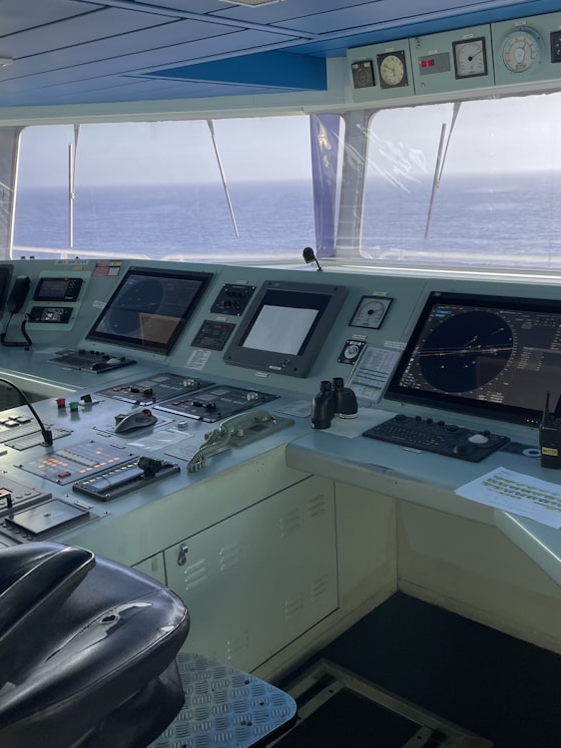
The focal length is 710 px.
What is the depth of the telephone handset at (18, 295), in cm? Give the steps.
Edges: (25, 275), (12, 314)
Real size ≈ 20.3 cm
Apparent size = sqrt((25 - 12)^2 + (314 - 275)^2) = 41 px
Distance from the camera = focal length * real size / apparent size = 710 * 20.3 / 41 = 351.5 cm
